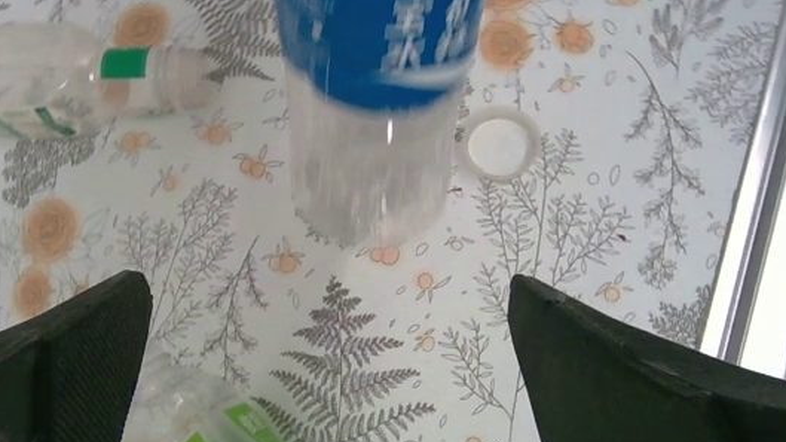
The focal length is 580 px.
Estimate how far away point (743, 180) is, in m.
0.301
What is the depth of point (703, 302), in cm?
29.4
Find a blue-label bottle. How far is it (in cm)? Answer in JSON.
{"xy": [379, 33], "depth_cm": 15.3}
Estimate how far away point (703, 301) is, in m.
0.294
